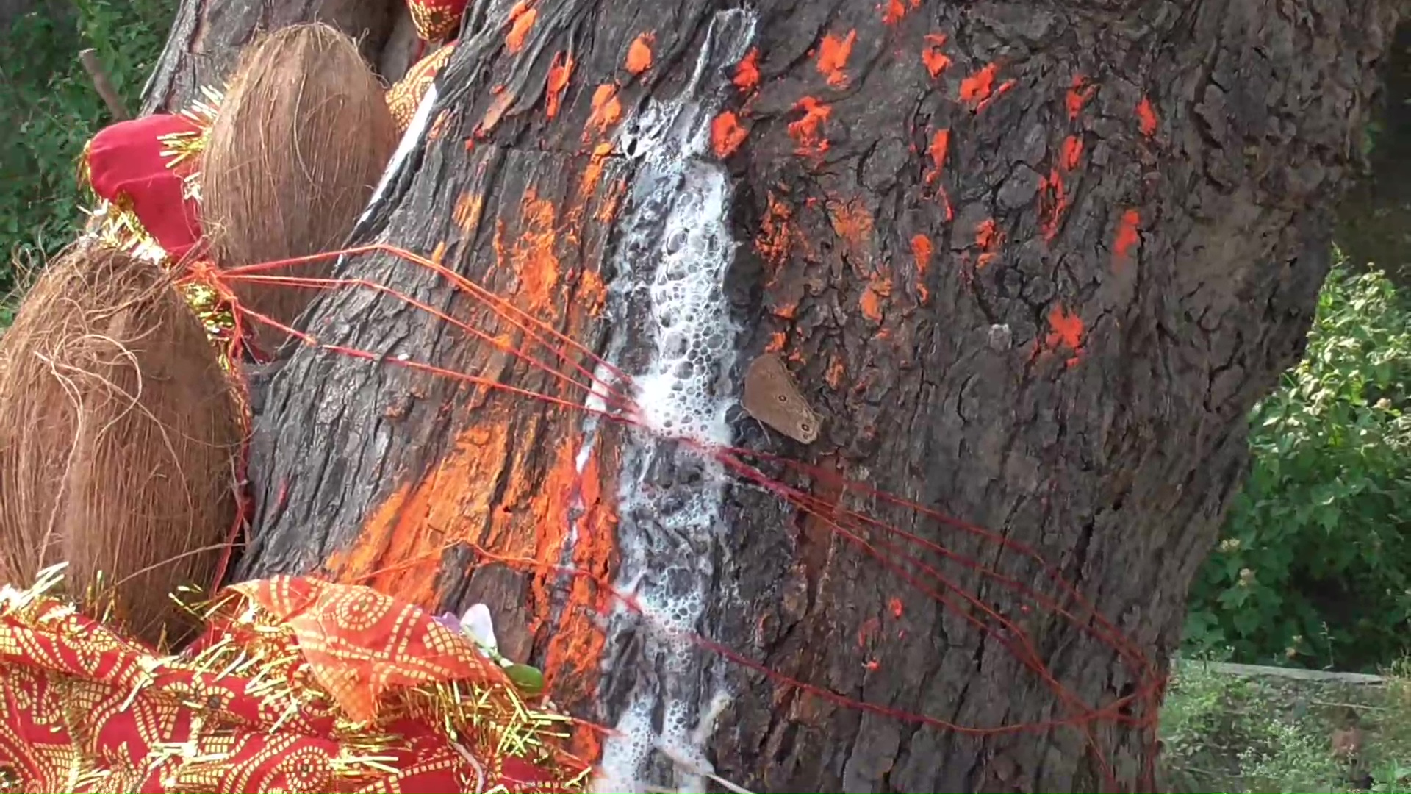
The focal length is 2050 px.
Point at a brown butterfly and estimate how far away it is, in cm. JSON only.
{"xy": [777, 400], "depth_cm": 78.3}
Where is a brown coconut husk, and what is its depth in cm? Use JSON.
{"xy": [294, 160], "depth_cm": 96.4}
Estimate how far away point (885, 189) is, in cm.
79.0
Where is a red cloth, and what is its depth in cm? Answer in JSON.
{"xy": [145, 179], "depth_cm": 102.2}
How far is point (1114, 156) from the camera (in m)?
0.808
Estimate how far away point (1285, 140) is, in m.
0.845
